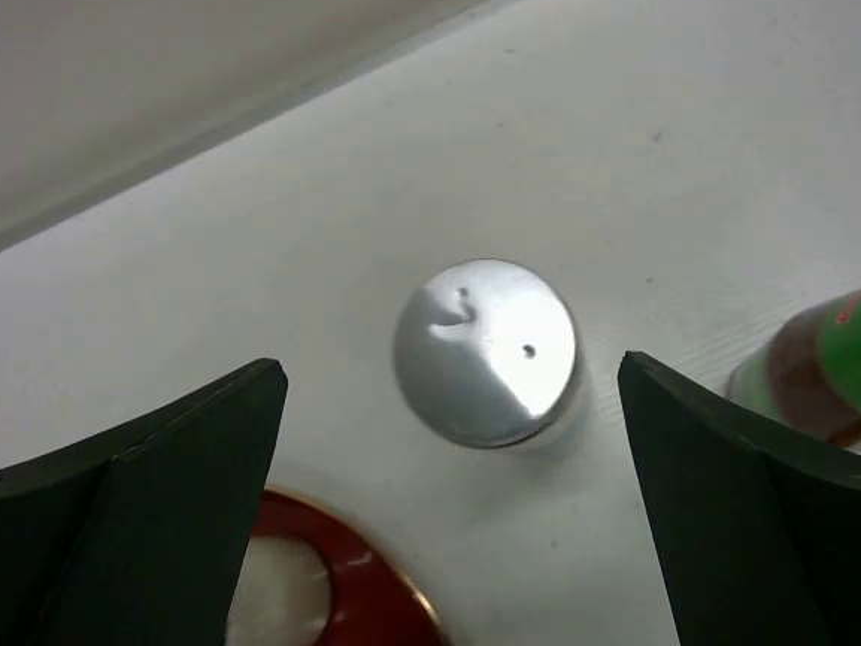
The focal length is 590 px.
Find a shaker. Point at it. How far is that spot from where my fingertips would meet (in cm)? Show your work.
Where the fingertips would meet: pixel (449, 369), depth ≈ 14.9 cm
Shaker: pixel (485, 352), depth ≈ 17.4 cm
Ahead = object depth - fingertip depth = 17.4 - 14.9 = 2.5 cm
Right of the fingertips ≈ 1.0 cm
Down from the fingertips ≈ -0.2 cm
Distance = √(ahead² + right² + down²) = √(2.5² + 1.0² + (-0.2)²) = 2.7 cm
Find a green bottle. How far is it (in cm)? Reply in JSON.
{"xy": [848, 370], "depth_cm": 16.2}
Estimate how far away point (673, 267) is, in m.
0.32
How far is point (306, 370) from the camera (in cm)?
35.5
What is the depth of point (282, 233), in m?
0.39
